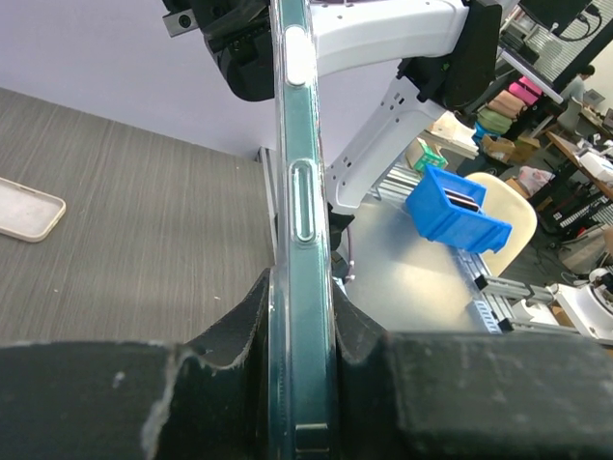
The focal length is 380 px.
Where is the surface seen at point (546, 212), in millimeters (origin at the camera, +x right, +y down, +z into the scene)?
(2432, -181, 3797)

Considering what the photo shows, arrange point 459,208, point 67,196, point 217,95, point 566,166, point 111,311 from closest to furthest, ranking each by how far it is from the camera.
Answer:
point 111,311 < point 67,196 < point 217,95 < point 459,208 < point 566,166

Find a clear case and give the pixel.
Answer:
[304,204]

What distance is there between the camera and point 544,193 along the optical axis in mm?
3213

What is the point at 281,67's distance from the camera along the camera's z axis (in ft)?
0.31

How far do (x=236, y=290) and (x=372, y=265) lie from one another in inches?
11.69

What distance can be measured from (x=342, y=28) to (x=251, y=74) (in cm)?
9.0

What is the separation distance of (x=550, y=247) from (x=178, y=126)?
3889 mm

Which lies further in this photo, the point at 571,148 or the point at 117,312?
the point at 571,148

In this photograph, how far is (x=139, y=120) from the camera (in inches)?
28.71

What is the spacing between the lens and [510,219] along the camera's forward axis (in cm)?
145.9

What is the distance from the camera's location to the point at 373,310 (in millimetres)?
654

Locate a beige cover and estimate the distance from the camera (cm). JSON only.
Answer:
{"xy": [26, 209], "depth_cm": 48.5}

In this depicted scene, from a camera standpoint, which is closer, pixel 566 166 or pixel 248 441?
pixel 248 441

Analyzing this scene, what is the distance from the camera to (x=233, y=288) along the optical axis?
1.820 feet

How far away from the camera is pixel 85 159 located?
59.4cm

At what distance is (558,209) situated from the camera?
3.72 metres

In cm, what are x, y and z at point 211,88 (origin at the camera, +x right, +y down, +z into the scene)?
(-17.8, -26.6, 71.2)

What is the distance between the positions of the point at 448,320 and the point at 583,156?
2506 mm
